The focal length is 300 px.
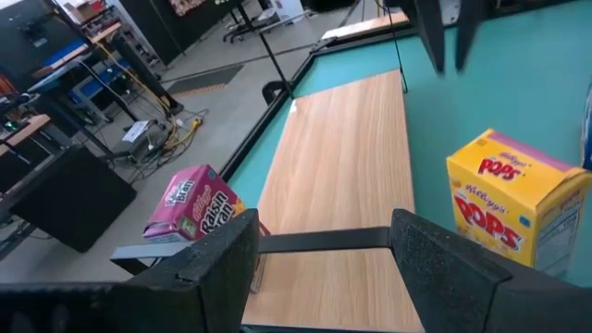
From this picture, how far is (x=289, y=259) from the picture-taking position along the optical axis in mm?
311

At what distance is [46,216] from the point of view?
6.693 feet

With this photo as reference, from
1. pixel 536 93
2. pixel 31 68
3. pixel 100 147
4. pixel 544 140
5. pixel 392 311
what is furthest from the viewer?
pixel 100 147

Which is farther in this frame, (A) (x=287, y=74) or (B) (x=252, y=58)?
(B) (x=252, y=58)

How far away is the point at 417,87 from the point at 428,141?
13.7 centimetres

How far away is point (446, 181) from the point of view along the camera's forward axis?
347mm

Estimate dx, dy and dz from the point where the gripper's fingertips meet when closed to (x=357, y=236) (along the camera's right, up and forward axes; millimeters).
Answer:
(18, -13, 32)

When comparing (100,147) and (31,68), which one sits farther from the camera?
(100,147)

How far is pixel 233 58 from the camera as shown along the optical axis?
164.25 inches

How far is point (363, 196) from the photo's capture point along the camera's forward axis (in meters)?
0.331

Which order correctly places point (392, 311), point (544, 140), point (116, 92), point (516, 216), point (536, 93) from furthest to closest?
point (116, 92) > point (536, 93) > point (544, 140) > point (392, 311) > point (516, 216)

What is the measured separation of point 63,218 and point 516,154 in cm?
267.3

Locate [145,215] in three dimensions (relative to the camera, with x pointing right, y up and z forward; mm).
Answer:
(-1171, -346, 2277)

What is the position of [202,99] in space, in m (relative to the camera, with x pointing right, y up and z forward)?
(-1.156, 0.838, 3.568)

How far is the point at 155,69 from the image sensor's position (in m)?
5.201

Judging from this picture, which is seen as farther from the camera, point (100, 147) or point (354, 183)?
point (100, 147)

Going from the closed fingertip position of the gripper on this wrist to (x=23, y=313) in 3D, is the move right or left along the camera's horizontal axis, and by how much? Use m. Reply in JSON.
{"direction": "left", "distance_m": 0.043}

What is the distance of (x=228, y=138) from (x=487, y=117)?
2.390m

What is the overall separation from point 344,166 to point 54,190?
244.3cm

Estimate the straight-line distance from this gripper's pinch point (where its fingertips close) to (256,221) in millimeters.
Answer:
27

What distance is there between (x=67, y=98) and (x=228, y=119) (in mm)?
2057

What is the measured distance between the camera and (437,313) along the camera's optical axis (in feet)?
0.252

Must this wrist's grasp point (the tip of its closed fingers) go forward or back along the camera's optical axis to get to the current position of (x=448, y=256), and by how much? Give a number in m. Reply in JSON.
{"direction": "back", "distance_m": 0.038}

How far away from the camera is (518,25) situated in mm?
498

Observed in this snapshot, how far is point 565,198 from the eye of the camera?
174mm

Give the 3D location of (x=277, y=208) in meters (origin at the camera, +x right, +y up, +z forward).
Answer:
(-0.026, -0.048, 0.374)

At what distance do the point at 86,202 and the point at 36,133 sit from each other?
30.75 inches
